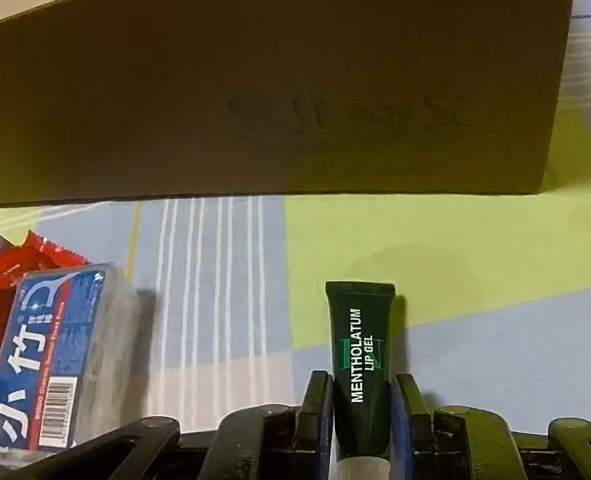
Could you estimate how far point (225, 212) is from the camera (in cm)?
24.4

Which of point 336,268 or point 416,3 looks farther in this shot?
point 336,268

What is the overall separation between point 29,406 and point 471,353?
16.4 cm

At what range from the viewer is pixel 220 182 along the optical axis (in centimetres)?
24.1

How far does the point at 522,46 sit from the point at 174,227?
6.71 inches

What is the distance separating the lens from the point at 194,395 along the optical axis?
0.197m

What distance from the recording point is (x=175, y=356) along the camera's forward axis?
8.22 inches

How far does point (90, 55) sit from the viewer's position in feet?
0.596

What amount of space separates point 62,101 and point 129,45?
0.051m

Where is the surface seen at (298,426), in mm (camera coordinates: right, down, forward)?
(0, 35, 97)

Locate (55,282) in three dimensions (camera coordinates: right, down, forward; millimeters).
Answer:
(-101, 17, 208)

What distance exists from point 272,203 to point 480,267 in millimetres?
96

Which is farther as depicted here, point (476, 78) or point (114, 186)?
point (114, 186)

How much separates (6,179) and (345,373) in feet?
0.762

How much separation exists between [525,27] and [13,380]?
0.220 meters

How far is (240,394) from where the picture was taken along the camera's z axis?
0.193 meters

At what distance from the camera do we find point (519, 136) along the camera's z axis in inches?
7.17

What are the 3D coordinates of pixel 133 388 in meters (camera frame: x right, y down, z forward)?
(-0.067, 0.059, 0.205)

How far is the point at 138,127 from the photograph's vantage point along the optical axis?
0.216 m

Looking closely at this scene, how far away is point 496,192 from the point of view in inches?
8.31

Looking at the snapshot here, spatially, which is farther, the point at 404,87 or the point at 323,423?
the point at 404,87

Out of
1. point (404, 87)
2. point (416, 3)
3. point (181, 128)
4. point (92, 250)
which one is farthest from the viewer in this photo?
point (92, 250)

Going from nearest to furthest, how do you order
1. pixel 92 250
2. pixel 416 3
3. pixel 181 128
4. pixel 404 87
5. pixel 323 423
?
1. pixel 323 423
2. pixel 416 3
3. pixel 404 87
4. pixel 181 128
5. pixel 92 250
